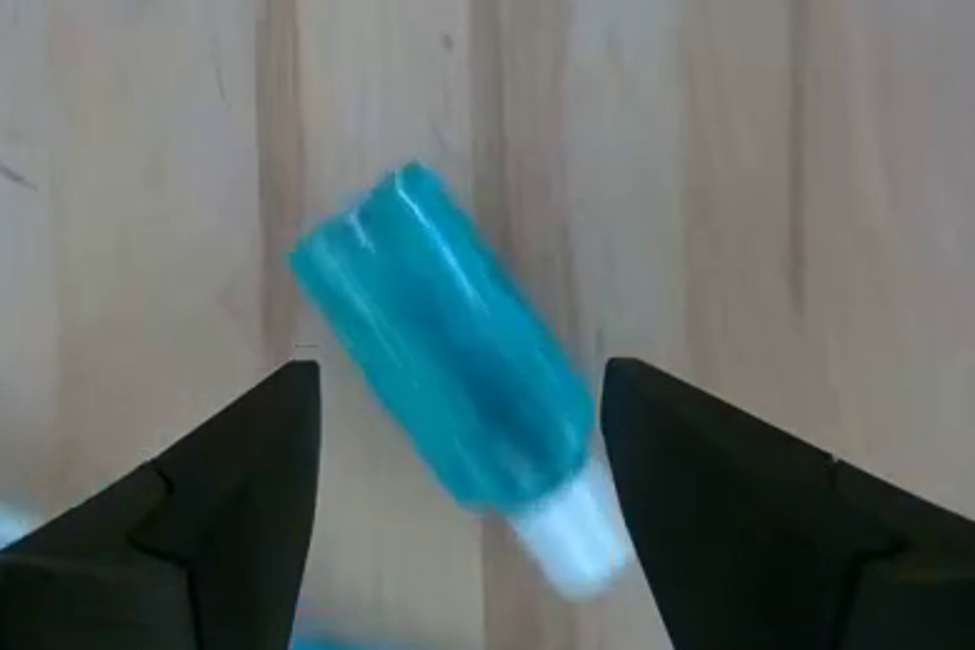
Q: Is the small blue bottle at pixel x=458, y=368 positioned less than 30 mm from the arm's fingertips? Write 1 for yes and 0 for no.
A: 0
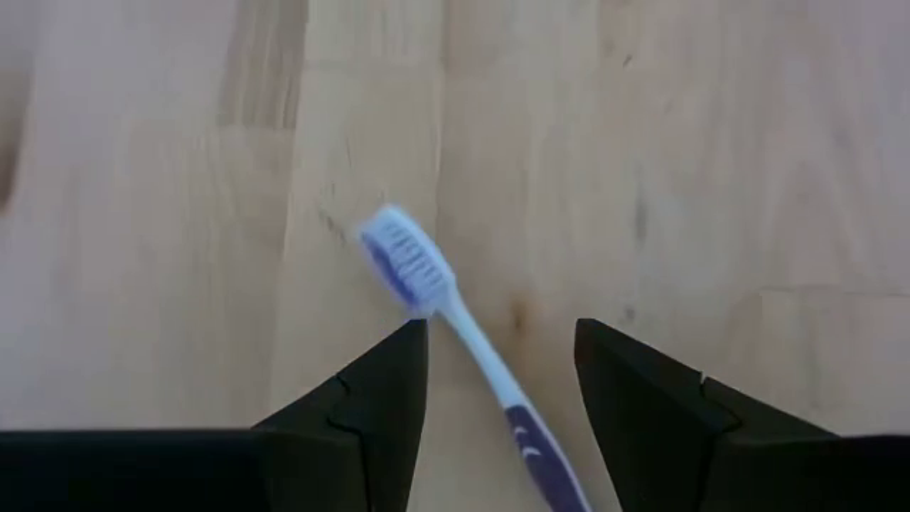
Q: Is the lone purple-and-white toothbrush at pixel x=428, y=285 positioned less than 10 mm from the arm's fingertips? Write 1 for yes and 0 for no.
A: 0
